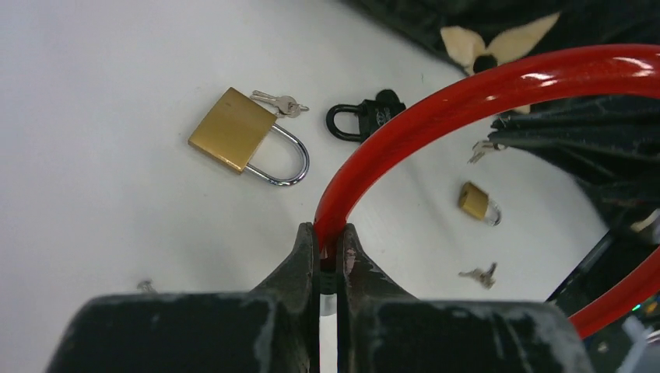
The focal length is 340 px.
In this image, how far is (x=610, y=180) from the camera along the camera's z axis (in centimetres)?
20.6

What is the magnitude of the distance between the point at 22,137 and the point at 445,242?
376 millimetres

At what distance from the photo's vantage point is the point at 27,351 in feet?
0.68

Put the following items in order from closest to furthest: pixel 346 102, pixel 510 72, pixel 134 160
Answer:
pixel 510 72 → pixel 134 160 → pixel 346 102

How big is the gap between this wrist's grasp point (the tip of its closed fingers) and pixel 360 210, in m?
0.18

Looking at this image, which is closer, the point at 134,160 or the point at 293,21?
the point at 134,160

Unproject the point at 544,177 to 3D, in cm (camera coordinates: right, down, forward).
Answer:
(29.1, -1.4, 46.4)

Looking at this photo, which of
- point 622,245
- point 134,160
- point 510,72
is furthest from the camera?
point 622,245

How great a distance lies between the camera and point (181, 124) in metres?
0.29

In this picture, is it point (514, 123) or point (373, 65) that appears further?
point (373, 65)

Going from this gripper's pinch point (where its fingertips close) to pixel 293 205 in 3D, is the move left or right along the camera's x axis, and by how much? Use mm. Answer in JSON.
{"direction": "left", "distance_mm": 35}

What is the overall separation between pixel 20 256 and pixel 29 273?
12mm

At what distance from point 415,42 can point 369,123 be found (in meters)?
0.18

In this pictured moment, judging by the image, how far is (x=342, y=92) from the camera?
36.8cm

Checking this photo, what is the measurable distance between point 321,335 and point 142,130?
263 millimetres

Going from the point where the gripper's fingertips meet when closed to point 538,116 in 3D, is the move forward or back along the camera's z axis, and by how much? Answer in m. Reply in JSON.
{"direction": "forward", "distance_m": 0.049}

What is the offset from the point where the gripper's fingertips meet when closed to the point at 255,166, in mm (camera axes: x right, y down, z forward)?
(-69, -37, 152)

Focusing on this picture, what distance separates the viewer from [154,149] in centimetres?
27.2

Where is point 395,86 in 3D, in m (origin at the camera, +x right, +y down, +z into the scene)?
(0.073, -0.121, 0.403)

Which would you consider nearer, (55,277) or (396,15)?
(55,277)

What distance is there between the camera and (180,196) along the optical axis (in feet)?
0.88

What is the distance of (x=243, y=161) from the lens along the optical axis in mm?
283

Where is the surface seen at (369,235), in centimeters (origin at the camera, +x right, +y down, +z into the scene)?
(3.3, 4.7, 32.6)

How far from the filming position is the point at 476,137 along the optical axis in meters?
0.43

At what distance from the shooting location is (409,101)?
40.4cm

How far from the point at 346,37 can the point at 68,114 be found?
287 millimetres

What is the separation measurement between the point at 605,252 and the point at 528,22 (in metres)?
0.33
